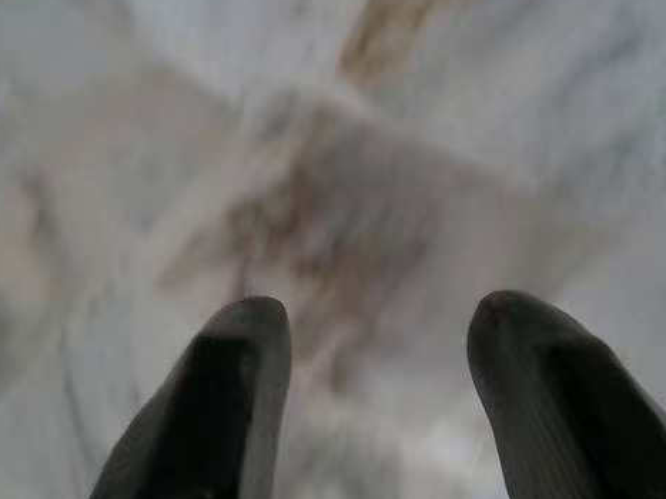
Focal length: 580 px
Q1. At what distance from the camera does pixel [355, 86] appear? Answer in m.
A1. Approx. 0.681 m

Q2. If I'm looking through this camera, how far away is pixel [96, 63]? Answer in m.
A2. Approx. 0.836 m

Q3. Give me the range from the camera to pixel [605, 211]. Answer in m.
A3. Approx. 0.586 m

Q4. Now find how far pixel [96, 63] is from pixel [516, 116]. Answer in m.
A4. Approx. 0.589 m

